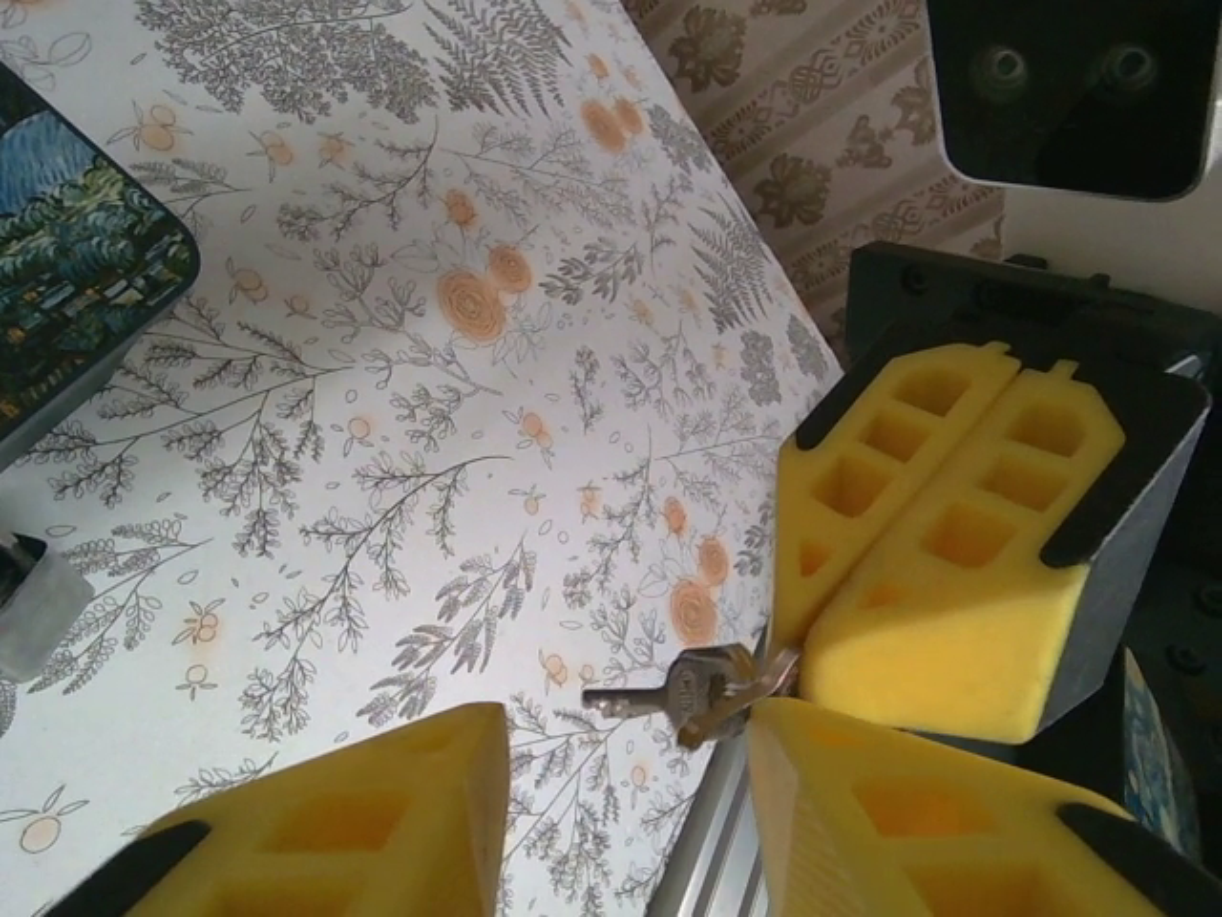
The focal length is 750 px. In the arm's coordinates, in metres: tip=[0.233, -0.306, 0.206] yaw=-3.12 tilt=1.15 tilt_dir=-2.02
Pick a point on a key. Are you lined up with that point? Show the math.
Key: pixel (701, 677)
Spot straight below the gripper: (169, 809)
Error right in the image ~ 0.020 m
Error up in the image ~ 0.011 m
Image right, in the arm's axes = (cos(yaw), sin(yaw)) = (cos(-3.12), sin(-3.12)) = (-1.000, -0.022)
Image up, in the arm's axes = (-sin(yaw), cos(yaw)) = (0.022, -1.000)
Move = error right * image right + error up * image up = 0.020 * (-1.000, -0.022) + 0.011 * (0.022, -1.000) = (-0.020, -0.011) m
New position = tip + move = (0.233, -0.306) + (-0.020, -0.011) = (0.213, -0.317) m
Distance to move = sqrt((-0.020)**2 + (-0.011)**2) = 0.023 m
Lined up (within 0.02 m)? 0.023 >= 0.02, so no
